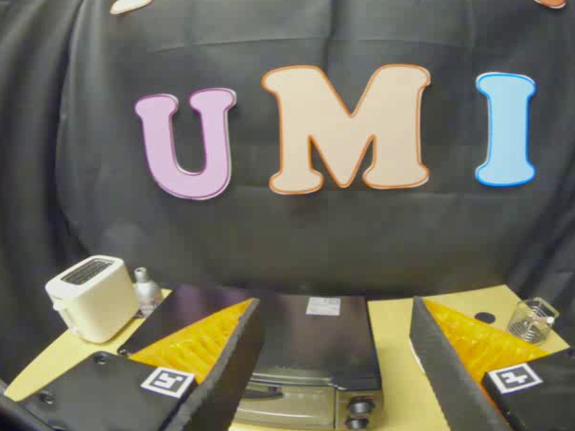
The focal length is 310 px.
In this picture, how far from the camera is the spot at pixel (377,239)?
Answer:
719mm
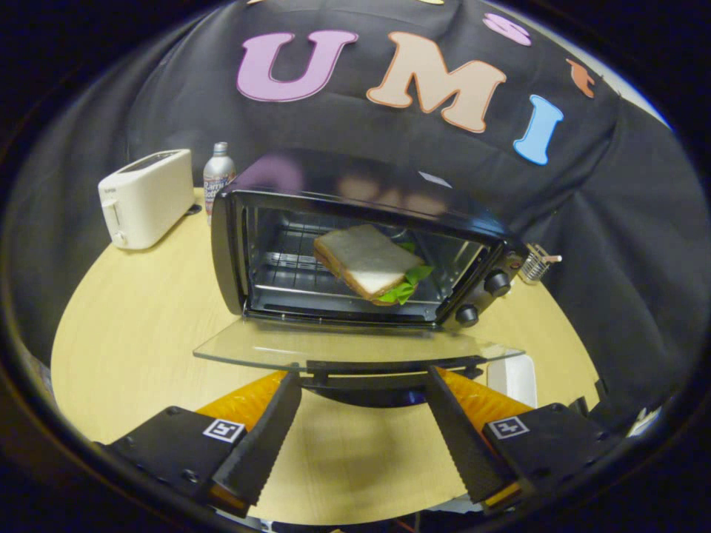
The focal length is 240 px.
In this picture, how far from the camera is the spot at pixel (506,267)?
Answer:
243mm
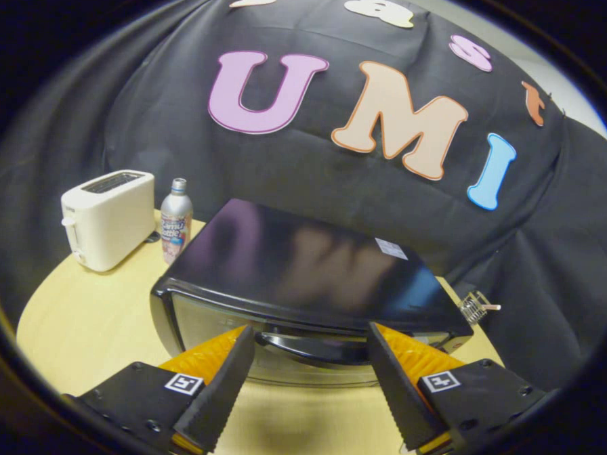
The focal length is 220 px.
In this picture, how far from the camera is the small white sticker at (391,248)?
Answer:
331mm
